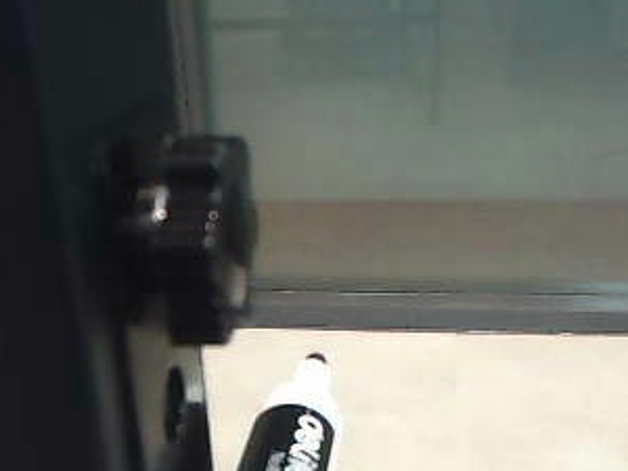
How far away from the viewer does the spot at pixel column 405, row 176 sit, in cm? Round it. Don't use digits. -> one hundred eighty centimetres
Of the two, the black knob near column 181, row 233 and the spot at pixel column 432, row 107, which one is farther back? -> the spot at pixel column 432, row 107
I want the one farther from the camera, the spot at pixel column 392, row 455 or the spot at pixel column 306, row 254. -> the spot at pixel column 306, row 254
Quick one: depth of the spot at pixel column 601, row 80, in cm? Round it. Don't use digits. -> one hundred seventy-one centimetres
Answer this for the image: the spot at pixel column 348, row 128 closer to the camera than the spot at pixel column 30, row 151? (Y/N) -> N
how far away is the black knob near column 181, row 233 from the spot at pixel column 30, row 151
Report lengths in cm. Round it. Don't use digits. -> two centimetres
